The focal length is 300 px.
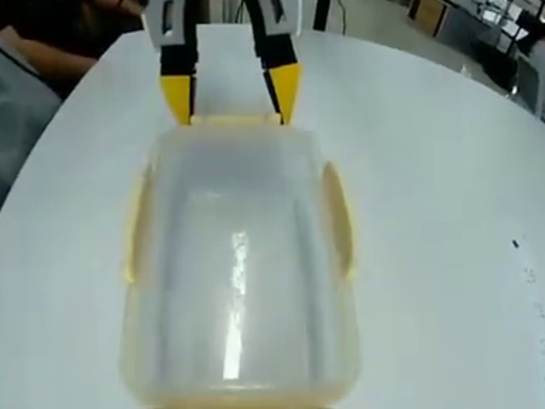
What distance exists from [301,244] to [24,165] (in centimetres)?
32.5

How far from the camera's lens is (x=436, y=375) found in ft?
0.58

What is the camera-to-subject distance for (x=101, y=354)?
6.31 inches

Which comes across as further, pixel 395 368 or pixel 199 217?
pixel 199 217

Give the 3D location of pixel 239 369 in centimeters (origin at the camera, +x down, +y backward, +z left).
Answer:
(9.8, -15.6, 1.9)

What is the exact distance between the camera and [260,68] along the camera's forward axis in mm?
401

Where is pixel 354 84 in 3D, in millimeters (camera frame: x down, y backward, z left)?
(-182, -409, -122)

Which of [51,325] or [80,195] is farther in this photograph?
[80,195]

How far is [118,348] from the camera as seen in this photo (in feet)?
0.54

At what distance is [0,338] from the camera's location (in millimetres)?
148

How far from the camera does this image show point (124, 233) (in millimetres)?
220

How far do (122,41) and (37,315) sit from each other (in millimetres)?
535

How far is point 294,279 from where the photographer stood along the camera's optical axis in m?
0.21

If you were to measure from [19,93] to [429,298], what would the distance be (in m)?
0.54

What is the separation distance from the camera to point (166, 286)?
0.19 metres

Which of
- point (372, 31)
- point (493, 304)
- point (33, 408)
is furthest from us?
point (372, 31)

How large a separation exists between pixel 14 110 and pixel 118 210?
26.1 cm
